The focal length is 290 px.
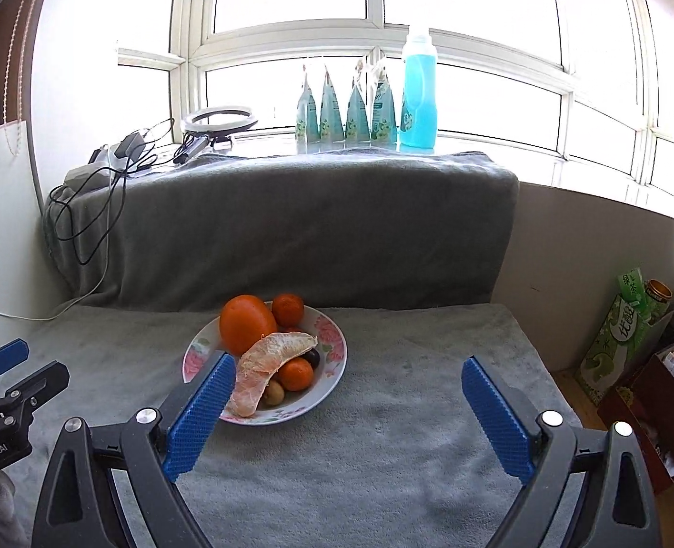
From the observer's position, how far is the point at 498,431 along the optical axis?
2.88 inches

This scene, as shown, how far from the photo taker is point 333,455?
8.73 inches

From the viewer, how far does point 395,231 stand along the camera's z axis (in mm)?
371

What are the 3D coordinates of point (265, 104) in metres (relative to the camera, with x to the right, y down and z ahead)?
(-0.285, -0.660, 0.984)

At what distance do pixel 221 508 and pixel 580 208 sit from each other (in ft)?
1.970

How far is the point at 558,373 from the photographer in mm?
539

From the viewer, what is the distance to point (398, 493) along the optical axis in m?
0.184

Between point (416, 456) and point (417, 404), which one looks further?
point (417, 404)

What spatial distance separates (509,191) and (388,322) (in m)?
0.241

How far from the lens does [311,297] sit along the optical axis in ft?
1.377

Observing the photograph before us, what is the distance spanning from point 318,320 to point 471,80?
1149 millimetres

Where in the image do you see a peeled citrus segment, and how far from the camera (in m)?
(268, 360), 0.266 m

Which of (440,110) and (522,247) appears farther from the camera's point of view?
(440,110)

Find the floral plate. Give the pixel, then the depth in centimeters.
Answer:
(330, 350), 30.9 centimeters

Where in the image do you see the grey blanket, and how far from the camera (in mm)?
(392, 450), 223 mm

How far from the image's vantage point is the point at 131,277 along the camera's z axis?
1.344 feet

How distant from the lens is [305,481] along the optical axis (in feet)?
0.653

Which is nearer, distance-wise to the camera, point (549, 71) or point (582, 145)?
point (549, 71)

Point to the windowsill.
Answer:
(582, 174)

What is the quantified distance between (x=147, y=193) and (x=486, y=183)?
46.3 centimetres

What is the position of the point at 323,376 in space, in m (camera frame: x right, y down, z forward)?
(-0.014, 0.103, 0.281)
